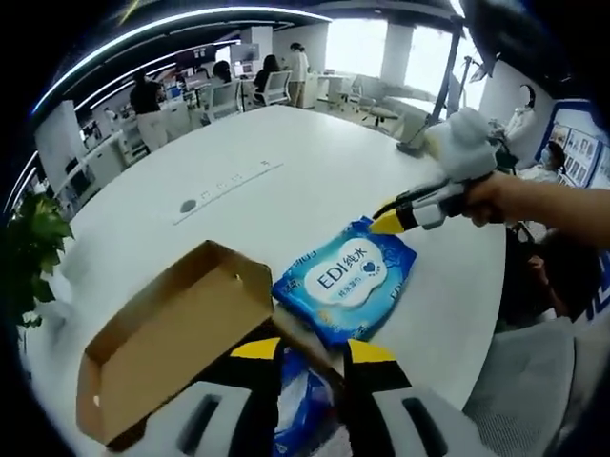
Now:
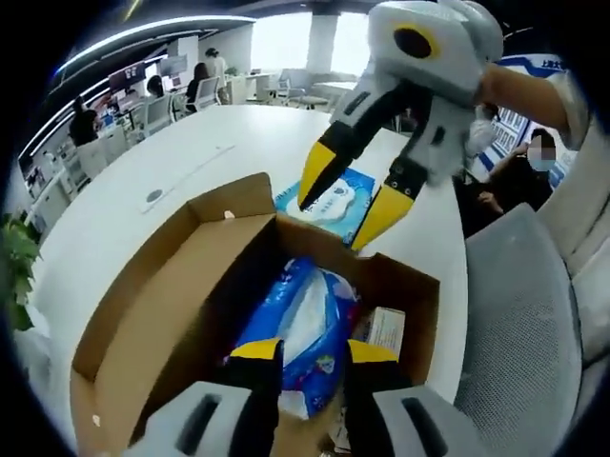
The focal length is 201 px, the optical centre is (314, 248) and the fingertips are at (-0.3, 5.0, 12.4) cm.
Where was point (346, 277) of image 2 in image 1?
[330, 382]
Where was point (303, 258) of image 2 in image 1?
[296, 354]
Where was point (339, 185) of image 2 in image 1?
[372, 257]
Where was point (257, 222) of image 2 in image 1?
[256, 315]
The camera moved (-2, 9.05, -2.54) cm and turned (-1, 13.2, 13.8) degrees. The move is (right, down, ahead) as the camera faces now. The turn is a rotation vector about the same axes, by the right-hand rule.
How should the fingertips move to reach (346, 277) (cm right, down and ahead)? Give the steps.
Match in image 1: (330, 382)
Lens distortion: too large to triangulate
Depth ≈ 18.0 cm
Right of the camera = (x − centre x) × depth / focal length = (346 − 314) × 18.0 / 201 = 2.9 cm
Down from the camera = (y − centre y) × depth / focal length = (277 − 248) × 18.0 / 201 = 2.6 cm
From the fingertips = (right, down, depth) − fingertips = (2.9, 2.6, 18.0) − (-0.3, 5.0, 12.4) = (3.2, -2.4, 5.6) cm
Between the fingers? no
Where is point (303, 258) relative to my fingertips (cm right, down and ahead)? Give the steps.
Match in image 1: (296, 354)
Lens distortion: too large to triangulate
Depth ≈ 18.5 cm
Right of the camera = (x − centre x) × depth / focal length = (303 − 314) × 18.5 / 201 = -1.0 cm
Down from the camera = (y − centre y) × depth / focal length = (258 − 248) × 18.5 / 201 = 0.9 cm
From the fingertips = (right, down, depth) − fingertips = (-1.0, 0.9, 18.5) − (-0.3, 5.0, 12.4) = (-0.7, -4.1, 6.1) cm
Between the fingers? no
